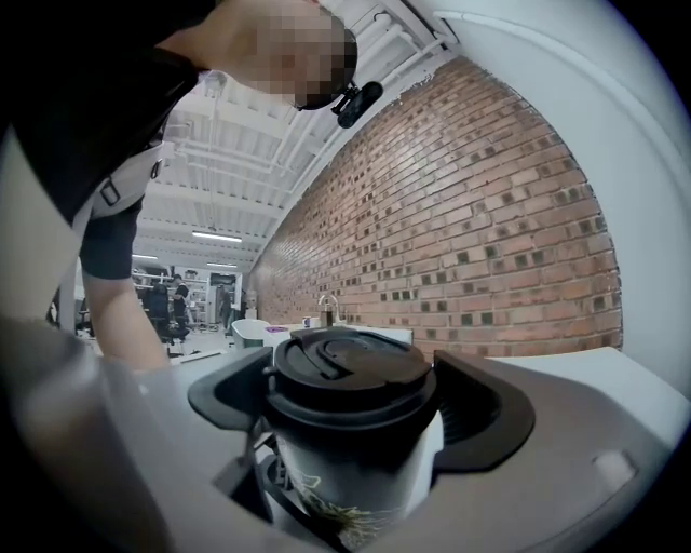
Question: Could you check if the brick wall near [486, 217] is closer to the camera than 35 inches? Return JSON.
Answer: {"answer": true}

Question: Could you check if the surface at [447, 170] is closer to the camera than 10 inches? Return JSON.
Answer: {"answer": false}

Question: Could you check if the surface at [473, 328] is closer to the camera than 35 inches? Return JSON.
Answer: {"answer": true}

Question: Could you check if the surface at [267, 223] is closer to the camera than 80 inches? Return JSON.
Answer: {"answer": false}

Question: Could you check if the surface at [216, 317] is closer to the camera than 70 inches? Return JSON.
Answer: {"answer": false}

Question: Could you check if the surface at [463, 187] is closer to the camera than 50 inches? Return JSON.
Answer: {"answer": true}

